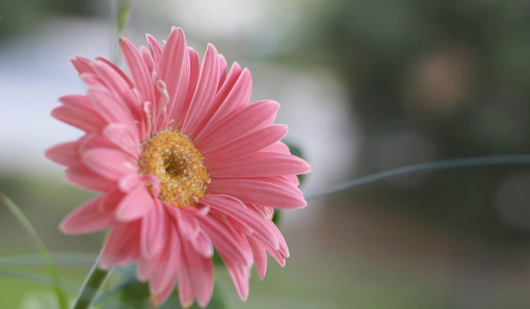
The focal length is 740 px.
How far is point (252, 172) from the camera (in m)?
0.232
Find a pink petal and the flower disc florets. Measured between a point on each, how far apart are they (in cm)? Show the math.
Pink petal: pixel (261, 166), depth ≈ 23.0 cm
Flower disc florets: pixel (175, 167), depth ≈ 24.1 cm
Offset in the image plane ≈ 2.8 cm
Depth offset = 24.1 - 23.0 = 1.1 cm
Distance = √(offset in the image plane² + depth offset²) = √(2.8² + 1.1²) = 3.0 cm
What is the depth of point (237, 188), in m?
0.231
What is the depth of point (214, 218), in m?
0.216
